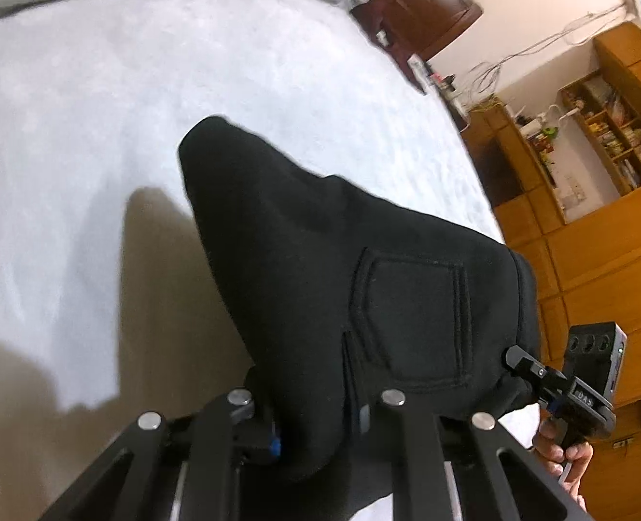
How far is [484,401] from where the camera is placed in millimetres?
181

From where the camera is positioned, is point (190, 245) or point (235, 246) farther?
point (190, 245)

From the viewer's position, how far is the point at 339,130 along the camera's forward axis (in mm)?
425

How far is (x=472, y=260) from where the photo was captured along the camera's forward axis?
21.0cm

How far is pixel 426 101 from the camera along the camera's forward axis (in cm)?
93.7

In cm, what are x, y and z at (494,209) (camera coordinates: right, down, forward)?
(120.4, -36.4, 179.6)

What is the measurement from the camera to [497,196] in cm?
178.7

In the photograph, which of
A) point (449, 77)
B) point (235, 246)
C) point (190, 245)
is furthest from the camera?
point (449, 77)

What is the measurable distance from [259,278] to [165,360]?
107 millimetres

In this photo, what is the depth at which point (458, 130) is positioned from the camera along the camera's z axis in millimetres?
1699

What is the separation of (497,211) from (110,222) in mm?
2130

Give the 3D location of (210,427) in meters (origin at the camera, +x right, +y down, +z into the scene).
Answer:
(-0.028, 0.042, 0.063)

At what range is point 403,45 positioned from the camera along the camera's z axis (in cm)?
103.1

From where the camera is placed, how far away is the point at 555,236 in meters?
1.429

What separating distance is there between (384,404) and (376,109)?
624 mm

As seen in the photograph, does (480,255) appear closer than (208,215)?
No

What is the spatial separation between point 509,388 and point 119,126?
0.390m

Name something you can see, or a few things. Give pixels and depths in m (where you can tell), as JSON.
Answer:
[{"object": "folded black pants", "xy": [339, 291]}, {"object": "back pocket", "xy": [411, 320], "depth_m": 0.168}, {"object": "white bed", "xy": [49, 147]}]
